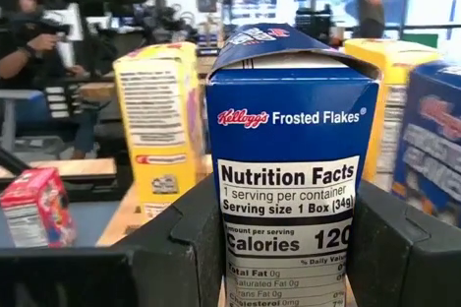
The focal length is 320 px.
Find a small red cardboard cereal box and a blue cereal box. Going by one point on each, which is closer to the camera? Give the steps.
Small red cardboard cereal box: at (32, 200), depth ≈ 38.8 cm
Blue cereal box: at (292, 91), depth ≈ 6.7 cm
Comparison: 6.7 < 38.8
Closer to the camera: blue cereal box
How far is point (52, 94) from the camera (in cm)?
169.5
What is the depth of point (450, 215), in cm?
11.5
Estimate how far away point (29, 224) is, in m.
0.40
